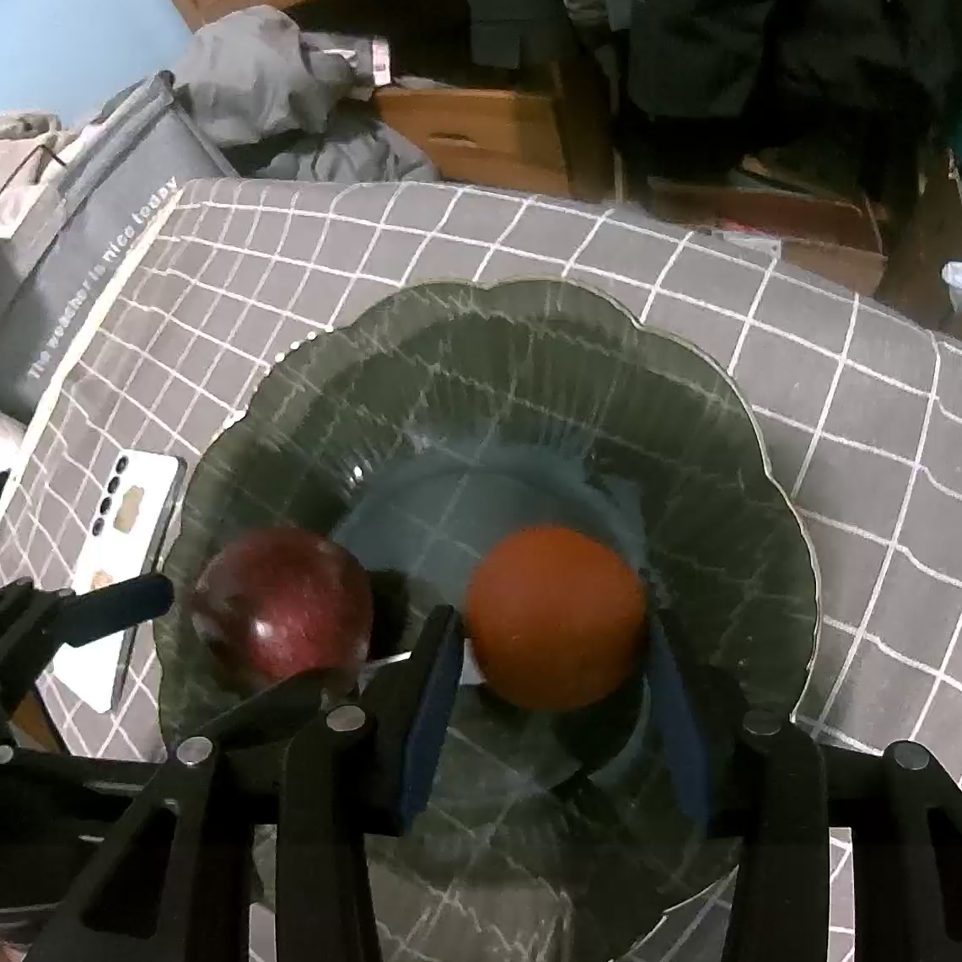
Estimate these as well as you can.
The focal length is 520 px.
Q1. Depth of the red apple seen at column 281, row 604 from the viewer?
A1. 14.8 cm

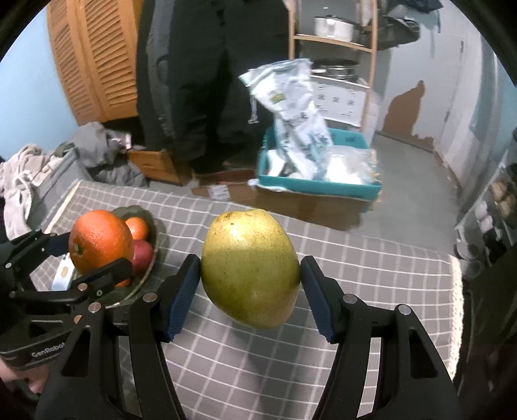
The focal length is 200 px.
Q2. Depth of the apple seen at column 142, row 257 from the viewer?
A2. 31.3 cm

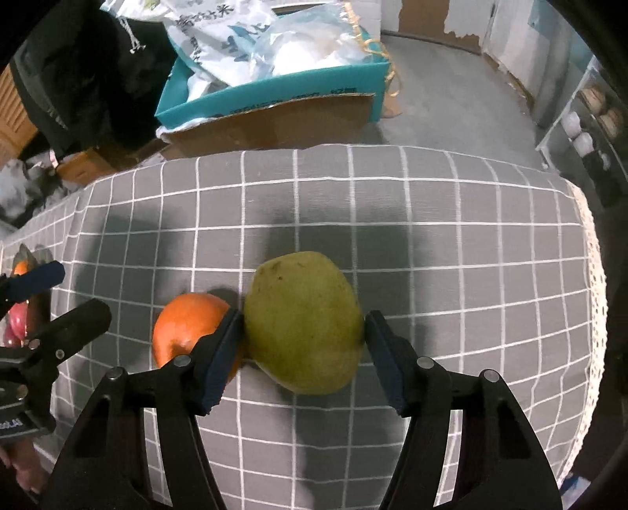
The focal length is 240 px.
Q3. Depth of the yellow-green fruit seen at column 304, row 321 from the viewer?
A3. 9.6 cm

